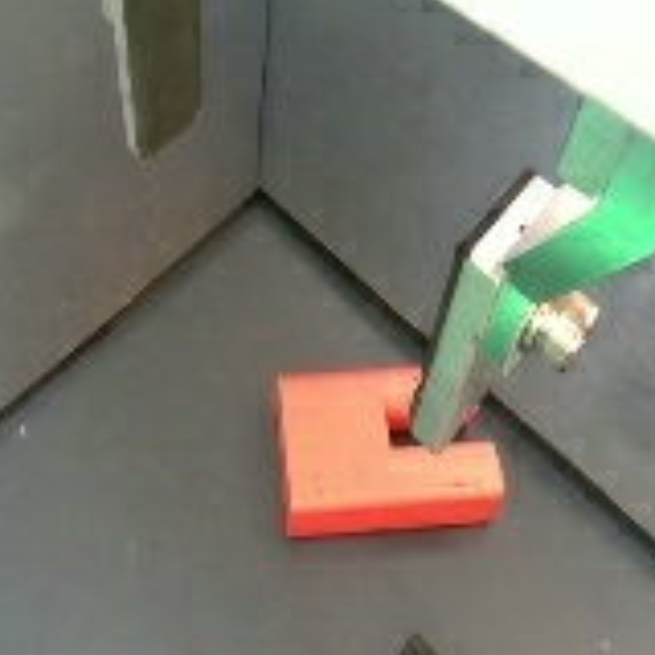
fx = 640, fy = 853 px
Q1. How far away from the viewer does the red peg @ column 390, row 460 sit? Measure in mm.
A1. Somewhere near 305 millimeters.

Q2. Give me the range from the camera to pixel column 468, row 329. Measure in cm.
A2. I'd estimate 12.2 centimeters.

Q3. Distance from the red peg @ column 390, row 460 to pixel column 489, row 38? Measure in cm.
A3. That's roughly 18.1 centimeters.

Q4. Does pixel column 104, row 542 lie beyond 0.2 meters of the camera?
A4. Yep.

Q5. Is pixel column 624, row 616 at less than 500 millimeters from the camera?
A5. Yep.

